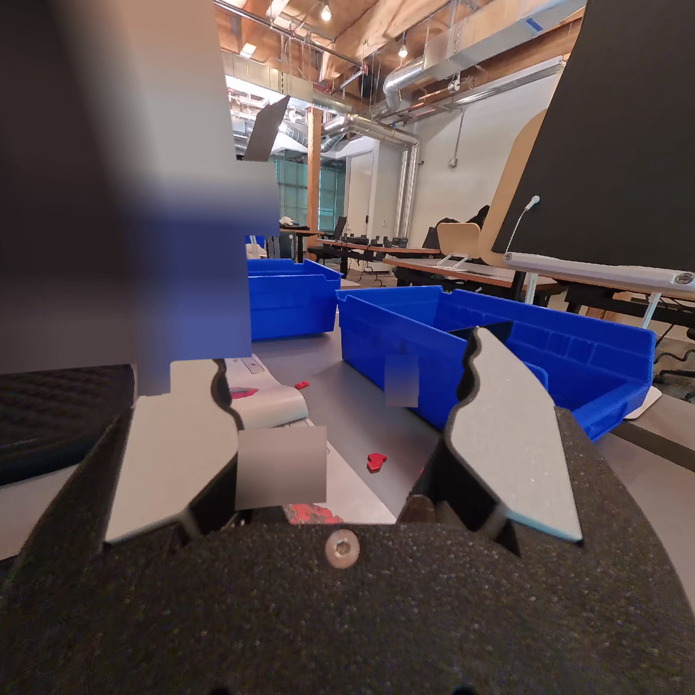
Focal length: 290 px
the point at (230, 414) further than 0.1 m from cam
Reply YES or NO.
NO
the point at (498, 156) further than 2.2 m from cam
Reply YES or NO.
YES
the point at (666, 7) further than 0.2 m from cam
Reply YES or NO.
YES
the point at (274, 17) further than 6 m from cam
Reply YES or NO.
NO
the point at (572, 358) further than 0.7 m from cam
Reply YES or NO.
NO
